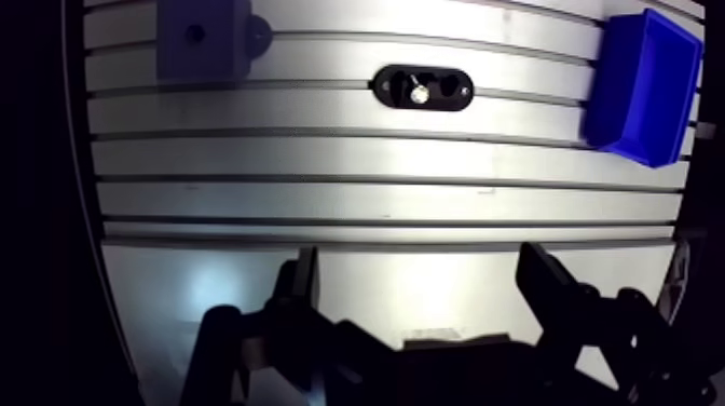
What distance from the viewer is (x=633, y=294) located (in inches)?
4.54

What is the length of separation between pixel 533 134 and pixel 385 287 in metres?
0.247

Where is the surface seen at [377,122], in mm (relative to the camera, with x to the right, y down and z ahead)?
(31, -87, 422)

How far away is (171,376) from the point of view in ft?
1.694

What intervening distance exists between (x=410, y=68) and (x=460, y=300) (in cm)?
28.1

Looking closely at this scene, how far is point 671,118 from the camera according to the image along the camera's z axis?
37.1 cm

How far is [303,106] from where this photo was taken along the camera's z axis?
16.31 inches

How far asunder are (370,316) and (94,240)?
0.359 m

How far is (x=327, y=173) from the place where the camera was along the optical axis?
0.439 meters

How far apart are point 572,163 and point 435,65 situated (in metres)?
0.206

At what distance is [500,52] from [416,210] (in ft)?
0.649

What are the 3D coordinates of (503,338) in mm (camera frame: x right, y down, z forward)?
(212, 178, 513)

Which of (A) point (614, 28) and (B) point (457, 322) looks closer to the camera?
(A) point (614, 28)

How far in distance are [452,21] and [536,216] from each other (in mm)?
248

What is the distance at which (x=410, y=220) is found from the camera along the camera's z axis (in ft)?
1.522

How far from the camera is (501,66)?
403mm

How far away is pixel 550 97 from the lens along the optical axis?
42.2 centimetres

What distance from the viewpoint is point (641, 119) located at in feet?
1.381

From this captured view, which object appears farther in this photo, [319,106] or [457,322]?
[457,322]

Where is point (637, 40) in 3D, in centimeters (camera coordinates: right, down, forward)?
(30.5, -17.5, 33.1)

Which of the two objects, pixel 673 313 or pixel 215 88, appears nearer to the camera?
pixel 215 88
